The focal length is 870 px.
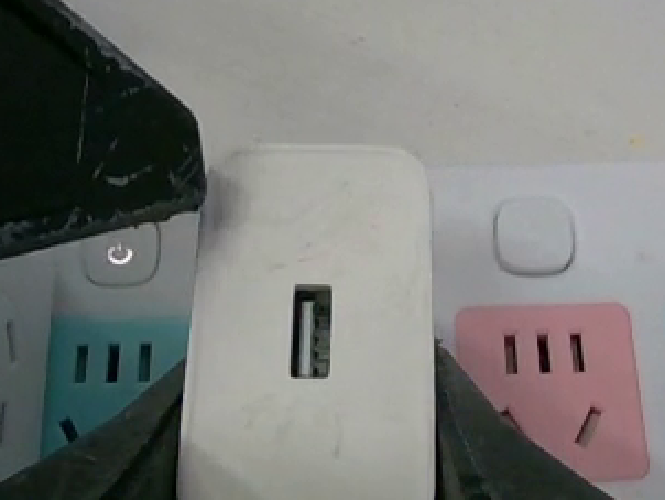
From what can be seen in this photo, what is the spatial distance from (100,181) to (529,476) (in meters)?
0.06

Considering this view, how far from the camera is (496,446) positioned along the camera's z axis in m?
0.10

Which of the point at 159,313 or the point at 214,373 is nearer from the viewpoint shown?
the point at 214,373

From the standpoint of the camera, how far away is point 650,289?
0.17 meters

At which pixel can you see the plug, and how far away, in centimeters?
[304, 377], 10.8 centimeters

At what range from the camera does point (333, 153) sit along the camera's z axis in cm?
12.5

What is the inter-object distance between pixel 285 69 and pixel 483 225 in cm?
7.2

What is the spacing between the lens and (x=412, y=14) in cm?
22.7

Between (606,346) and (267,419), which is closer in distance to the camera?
(267,419)

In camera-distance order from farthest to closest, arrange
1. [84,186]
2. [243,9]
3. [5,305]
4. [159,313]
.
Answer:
[243,9]
[159,313]
[5,305]
[84,186]

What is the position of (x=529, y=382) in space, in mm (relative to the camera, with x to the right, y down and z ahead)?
(39, 26, 170)

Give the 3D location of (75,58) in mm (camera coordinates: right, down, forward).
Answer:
(-28, -21, 96)

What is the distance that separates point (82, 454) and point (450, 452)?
0.04 m

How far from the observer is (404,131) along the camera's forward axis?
21.5cm

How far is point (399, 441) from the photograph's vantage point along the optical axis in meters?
0.10

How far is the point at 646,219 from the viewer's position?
18.0cm

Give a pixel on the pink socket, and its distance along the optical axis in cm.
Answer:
[551,377], 16.9 cm

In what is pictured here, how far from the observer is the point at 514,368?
0.17m
